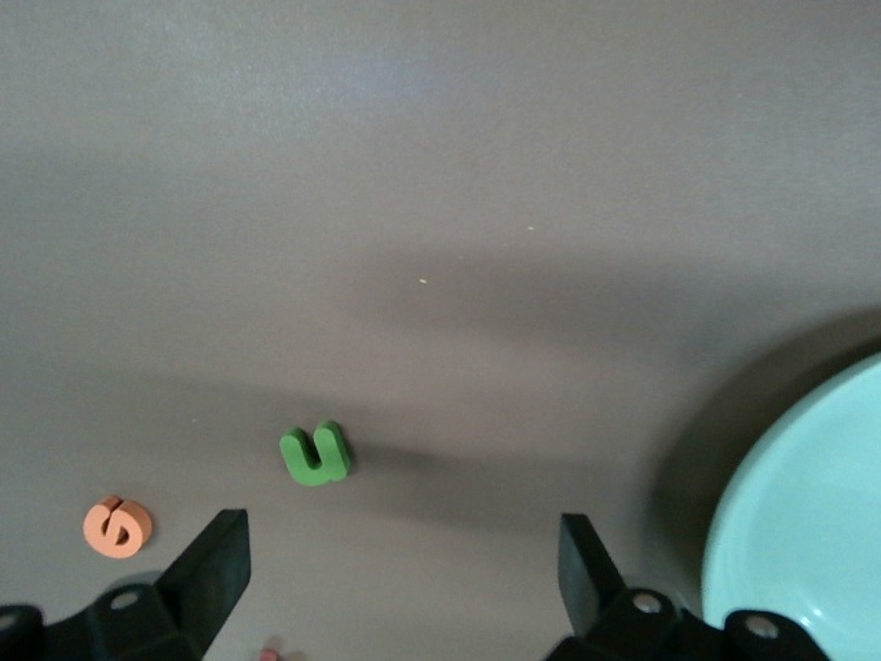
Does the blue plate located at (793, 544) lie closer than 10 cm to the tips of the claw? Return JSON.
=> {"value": false}
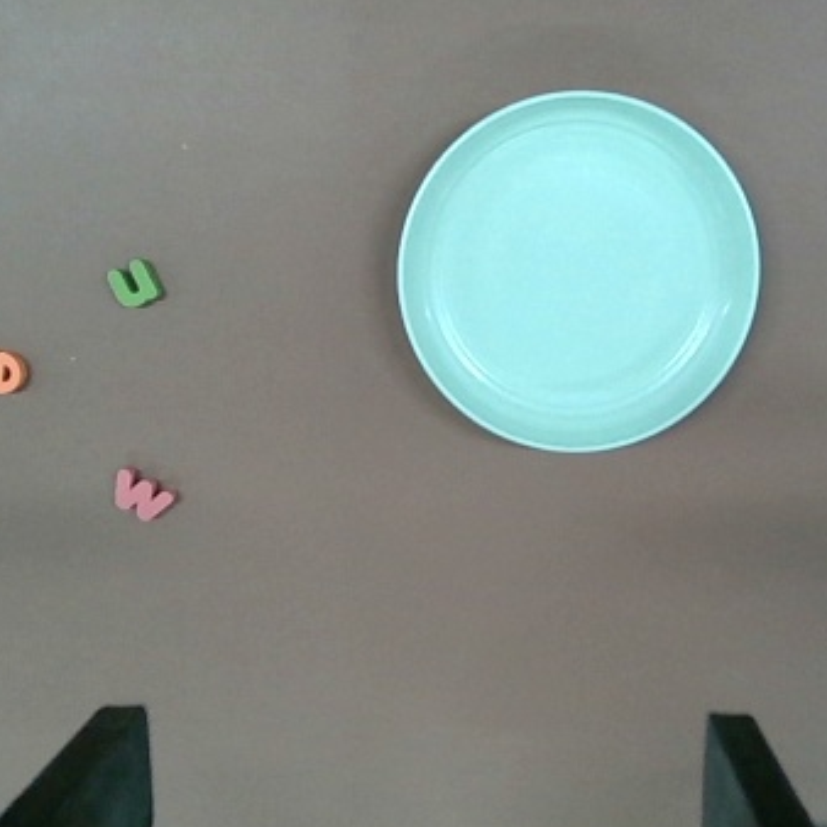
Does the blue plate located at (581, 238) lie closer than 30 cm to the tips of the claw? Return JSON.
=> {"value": false}
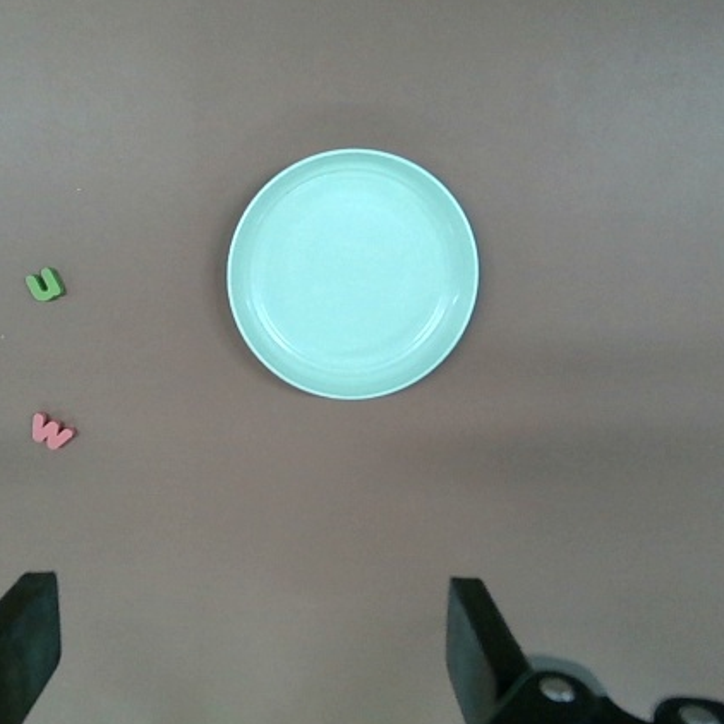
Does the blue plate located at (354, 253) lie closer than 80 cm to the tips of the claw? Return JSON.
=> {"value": true}
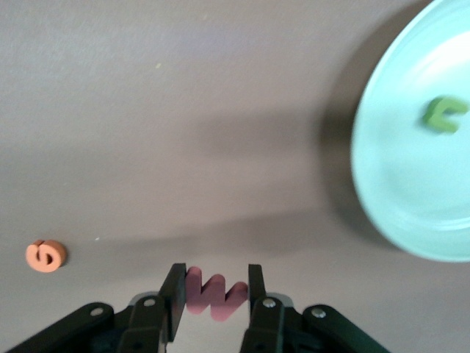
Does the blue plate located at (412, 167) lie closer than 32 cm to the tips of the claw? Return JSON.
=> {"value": true}
